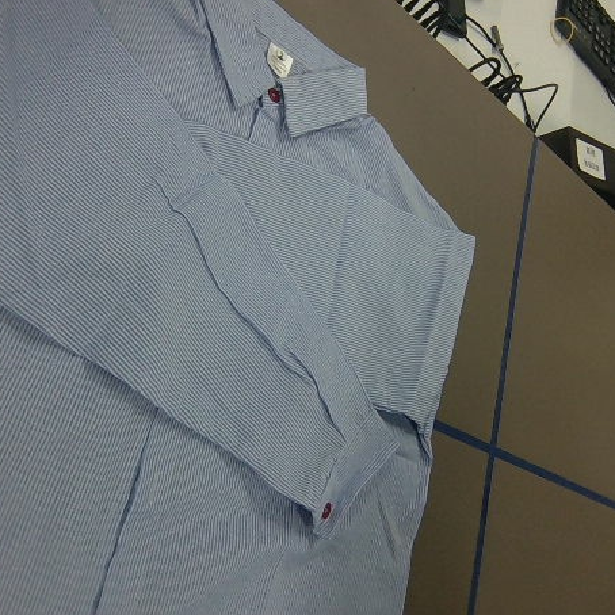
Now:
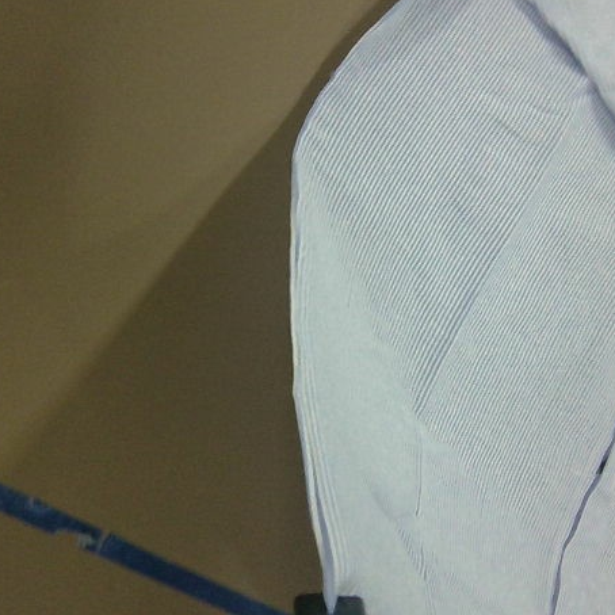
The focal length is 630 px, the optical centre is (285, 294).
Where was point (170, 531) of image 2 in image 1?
out of view
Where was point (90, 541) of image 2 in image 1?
out of view
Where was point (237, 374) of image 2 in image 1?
out of view
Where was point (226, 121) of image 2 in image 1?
out of view
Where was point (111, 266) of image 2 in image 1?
out of view
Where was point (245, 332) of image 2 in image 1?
out of view
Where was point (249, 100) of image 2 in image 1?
out of view
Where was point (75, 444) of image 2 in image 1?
out of view
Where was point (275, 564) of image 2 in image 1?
out of view
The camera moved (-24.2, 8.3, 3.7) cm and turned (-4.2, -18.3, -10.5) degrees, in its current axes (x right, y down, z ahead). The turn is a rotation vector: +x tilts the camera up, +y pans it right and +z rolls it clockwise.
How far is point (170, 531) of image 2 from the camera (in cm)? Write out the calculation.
Match in image 1: out of view, so can't triangulate
Estimated depth: about 28.5 cm
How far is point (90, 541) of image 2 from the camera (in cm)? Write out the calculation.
Match in image 1: out of view, so can't triangulate
Estimated depth: about 27.4 cm
